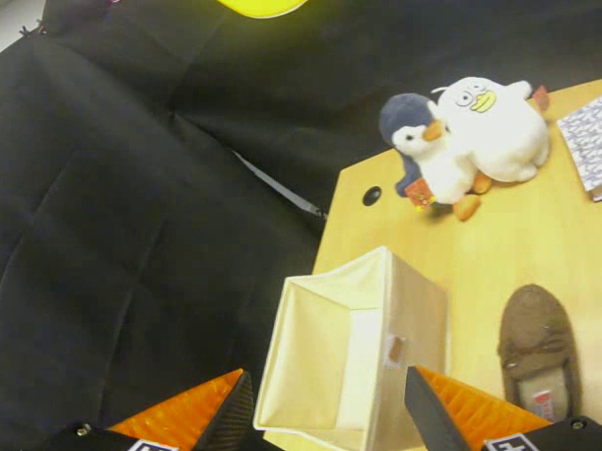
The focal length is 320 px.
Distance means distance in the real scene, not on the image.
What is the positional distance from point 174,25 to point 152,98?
0.36m

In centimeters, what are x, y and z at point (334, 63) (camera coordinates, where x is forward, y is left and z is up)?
(61.3, -6.3, 40.2)

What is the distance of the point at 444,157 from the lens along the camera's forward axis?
43.7 cm

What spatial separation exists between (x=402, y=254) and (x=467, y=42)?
0.48 meters

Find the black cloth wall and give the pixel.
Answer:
(82, 207)

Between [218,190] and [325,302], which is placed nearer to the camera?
[325,302]

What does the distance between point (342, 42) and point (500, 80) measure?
12.62 inches

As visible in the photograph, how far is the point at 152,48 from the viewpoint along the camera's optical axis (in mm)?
694

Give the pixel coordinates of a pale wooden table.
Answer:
[574, 246]

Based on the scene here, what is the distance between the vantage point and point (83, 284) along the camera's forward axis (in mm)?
727

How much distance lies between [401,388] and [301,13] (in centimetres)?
72.0

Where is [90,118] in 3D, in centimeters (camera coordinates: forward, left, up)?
(81.7, 67.4, 40.0)

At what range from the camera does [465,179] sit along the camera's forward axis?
0.45 meters

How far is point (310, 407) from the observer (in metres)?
0.40

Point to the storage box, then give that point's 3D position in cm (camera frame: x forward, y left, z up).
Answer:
(350, 354), at (49.5, -8.0, -24.7)

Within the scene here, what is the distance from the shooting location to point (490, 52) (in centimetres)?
43.2

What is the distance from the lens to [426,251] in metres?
0.52

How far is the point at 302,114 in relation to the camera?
809mm

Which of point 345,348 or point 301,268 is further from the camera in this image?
point 301,268

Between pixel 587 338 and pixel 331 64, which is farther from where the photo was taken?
pixel 331 64
